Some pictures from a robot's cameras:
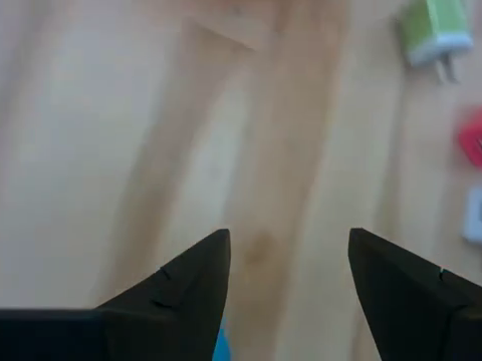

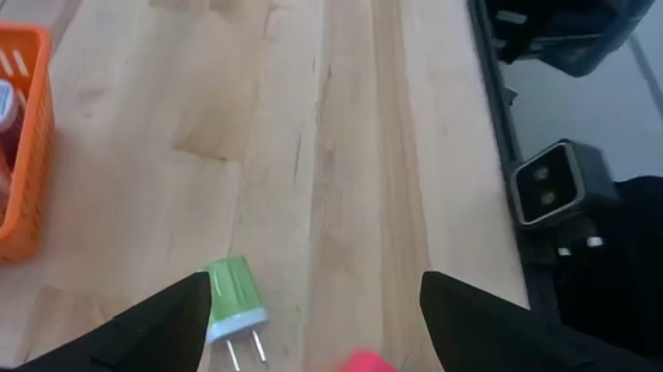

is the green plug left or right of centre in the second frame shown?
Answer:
Left.
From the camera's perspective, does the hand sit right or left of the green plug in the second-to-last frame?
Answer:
Left.
